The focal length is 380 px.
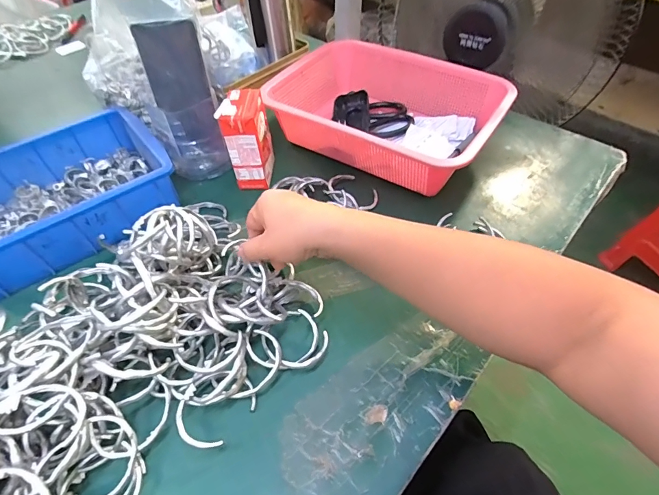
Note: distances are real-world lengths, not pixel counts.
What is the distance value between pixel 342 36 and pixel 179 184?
35.1cm

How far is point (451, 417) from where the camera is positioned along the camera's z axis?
32.6 cm

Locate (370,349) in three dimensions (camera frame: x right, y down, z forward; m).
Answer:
(0.040, 0.097, 0.366)

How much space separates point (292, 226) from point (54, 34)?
863mm

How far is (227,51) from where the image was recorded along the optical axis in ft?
2.107

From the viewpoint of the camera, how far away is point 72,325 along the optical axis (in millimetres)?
340

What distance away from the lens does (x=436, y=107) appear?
58.9 centimetres

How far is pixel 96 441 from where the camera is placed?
30.1 centimetres

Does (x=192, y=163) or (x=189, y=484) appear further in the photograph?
(x=192, y=163)

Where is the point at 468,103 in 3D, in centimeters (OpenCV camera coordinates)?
(20.0, -20.7, 55.3)

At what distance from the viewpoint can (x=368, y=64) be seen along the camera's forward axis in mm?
604

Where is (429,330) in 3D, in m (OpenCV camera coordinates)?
(0.097, 0.081, 0.375)

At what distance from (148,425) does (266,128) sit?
35.6cm

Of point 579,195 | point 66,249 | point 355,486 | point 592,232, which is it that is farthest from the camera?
point 592,232

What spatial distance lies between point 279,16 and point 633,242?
1.194 m

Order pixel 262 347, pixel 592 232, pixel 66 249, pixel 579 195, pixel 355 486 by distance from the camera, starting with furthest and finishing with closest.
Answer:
pixel 592 232 > pixel 579 195 > pixel 66 249 > pixel 262 347 > pixel 355 486

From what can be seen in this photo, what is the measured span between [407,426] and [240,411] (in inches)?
5.59

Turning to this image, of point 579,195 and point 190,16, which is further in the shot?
point 579,195

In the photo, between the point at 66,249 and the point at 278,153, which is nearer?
the point at 66,249

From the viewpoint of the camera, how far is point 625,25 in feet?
1.733

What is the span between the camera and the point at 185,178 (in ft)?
1.732

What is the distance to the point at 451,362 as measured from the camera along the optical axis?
356 mm

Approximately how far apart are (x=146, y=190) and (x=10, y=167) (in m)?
0.198
